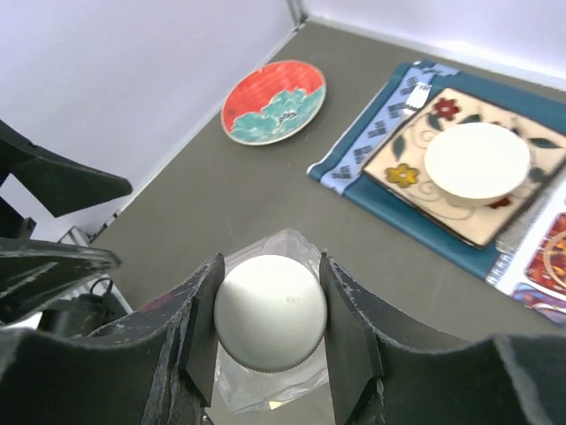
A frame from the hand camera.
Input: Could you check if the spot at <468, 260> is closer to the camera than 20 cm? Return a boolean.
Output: false
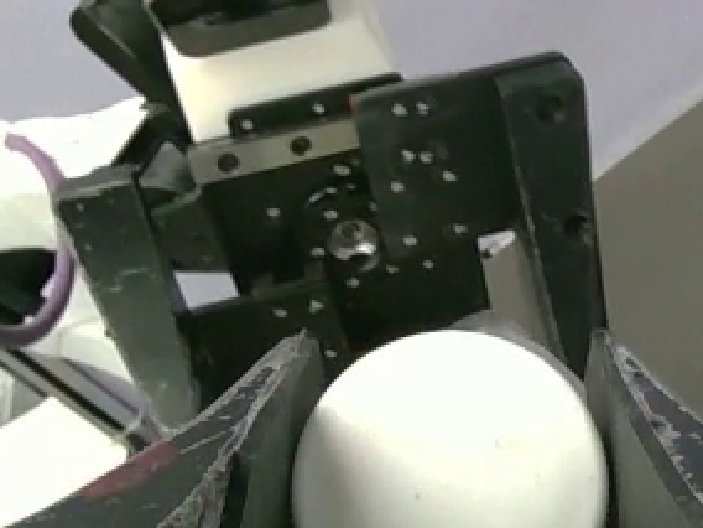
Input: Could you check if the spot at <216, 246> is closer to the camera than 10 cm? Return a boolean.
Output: false
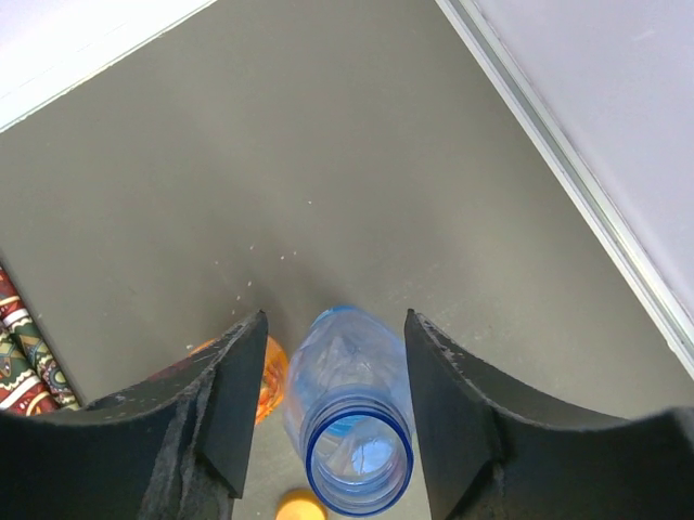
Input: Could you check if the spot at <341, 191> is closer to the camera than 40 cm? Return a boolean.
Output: true
